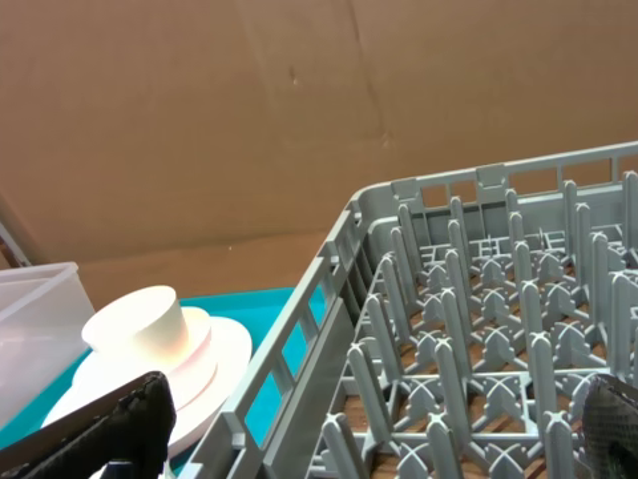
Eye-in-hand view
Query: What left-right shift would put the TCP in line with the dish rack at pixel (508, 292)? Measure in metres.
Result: right by 0.123
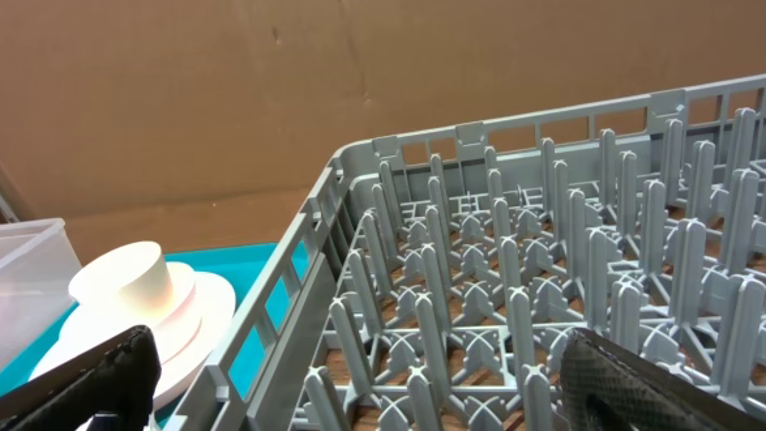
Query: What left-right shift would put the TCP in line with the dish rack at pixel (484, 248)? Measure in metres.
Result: right by 0.119
